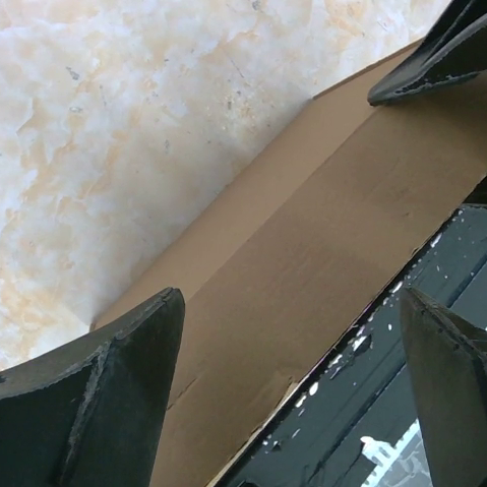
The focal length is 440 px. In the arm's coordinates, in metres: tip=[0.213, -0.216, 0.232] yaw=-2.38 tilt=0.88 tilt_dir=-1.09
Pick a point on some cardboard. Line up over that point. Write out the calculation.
Cardboard: pixel (309, 233)
Spot straight below the gripper: (278, 295)
Gap right in the picture ≈ 0.016 m
Gap up in the picture ≈ 0.023 m
Picture right, in the arm's axes = (cos(yaw), sin(yaw)) = (cos(-2.38), sin(-2.38)) = (-0.724, -0.690)
Picture up, in the arm's axes = (-sin(yaw), cos(yaw)) = (0.690, -0.724)
Move = gap right × picture right + gap up × picture up = 0.016 × (-0.724, -0.690) + 0.023 × (0.690, -0.724) = (0.004, -0.028) m
New position = tip + move = (0.213, -0.216) + (0.004, -0.028) = (0.217, -0.244) m
Length of the move = √(0.004² + (-0.028)²) = 0.028 m
Lined up to begin with (within 0.02 m)? 0.028 ≥ 0.02, so no
